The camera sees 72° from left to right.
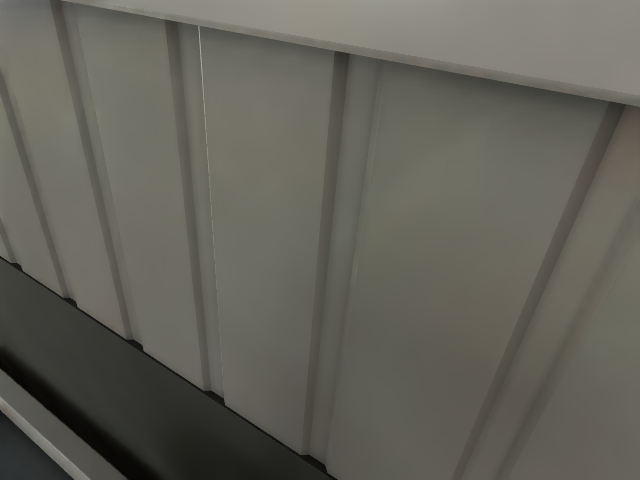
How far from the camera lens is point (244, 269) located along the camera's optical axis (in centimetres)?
34.0

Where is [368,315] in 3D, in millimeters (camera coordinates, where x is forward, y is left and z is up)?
(289, -32, -50)

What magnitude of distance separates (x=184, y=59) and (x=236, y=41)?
0.053 m

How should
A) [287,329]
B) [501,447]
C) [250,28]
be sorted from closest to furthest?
[250,28] → [501,447] → [287,329]

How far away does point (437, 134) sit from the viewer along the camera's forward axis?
213 mm

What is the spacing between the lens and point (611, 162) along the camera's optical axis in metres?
0.183

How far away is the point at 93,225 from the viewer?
1.452 feet

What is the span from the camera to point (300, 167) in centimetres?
26.7

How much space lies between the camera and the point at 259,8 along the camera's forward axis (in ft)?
0.652

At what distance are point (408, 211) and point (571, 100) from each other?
0.092 meters

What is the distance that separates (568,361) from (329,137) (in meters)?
0.174

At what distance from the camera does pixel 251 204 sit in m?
0.305

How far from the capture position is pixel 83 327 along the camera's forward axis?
1.867 feet

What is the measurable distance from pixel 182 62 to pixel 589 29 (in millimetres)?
238

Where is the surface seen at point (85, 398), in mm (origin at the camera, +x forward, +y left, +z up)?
(695, 371, -251)

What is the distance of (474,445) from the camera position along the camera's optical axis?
0.961 ft

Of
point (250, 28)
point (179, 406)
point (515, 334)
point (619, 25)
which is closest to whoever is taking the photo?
point (619, 25)

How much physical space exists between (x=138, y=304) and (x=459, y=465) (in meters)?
0.340

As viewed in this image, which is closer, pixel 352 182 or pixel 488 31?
pixel 488 31

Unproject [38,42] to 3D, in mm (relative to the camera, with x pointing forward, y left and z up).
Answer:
(360, 231, 162)

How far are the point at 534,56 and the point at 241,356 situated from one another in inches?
13.02
